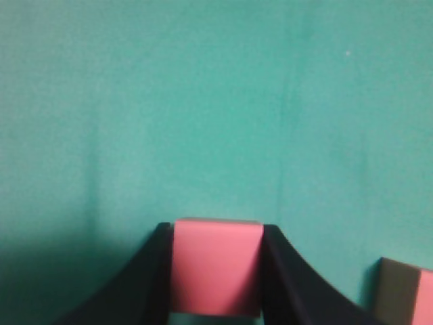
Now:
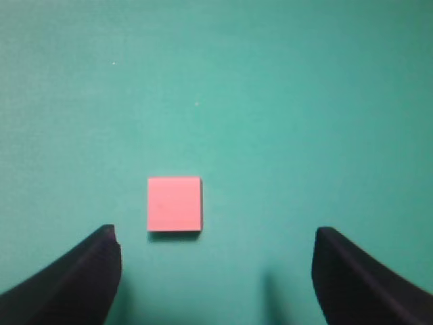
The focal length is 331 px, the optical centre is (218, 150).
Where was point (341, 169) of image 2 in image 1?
out of view
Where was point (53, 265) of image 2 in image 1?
on the gripper
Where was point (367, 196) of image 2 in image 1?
out of view
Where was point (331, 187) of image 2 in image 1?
out of view
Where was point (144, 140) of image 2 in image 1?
[363, 184]
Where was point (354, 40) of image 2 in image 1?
out of view
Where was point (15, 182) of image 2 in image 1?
[155, 196]
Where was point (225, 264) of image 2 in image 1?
out of view
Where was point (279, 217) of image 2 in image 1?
out of view
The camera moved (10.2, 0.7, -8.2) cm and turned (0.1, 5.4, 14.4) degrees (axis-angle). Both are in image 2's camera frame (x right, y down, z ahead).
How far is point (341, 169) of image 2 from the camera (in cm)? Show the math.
In image 1: out of view, so can't triangulate
Depth by eye ≈ 23.0 cm
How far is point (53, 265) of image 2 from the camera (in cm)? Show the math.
In image 1: it moves with the camera, so can't triangulate
Depth by eye ≈ 8.6 cm
